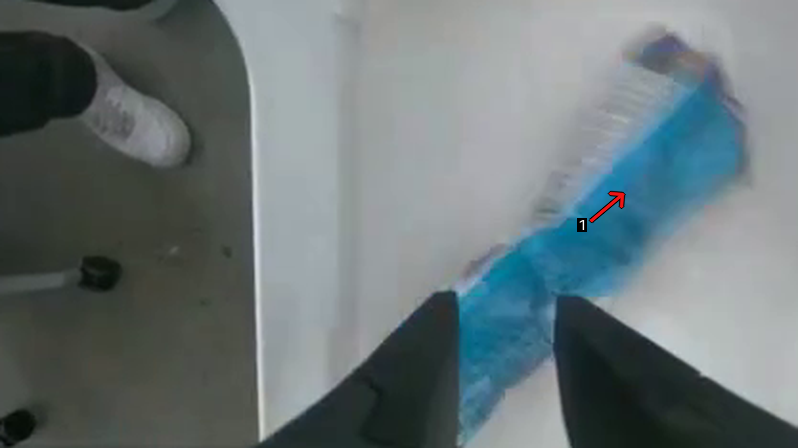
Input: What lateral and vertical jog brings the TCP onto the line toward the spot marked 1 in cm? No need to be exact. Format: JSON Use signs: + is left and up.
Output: {"left_cm": -3, "up_cm": 0}
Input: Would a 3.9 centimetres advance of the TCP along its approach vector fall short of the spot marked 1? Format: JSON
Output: {"result": true}
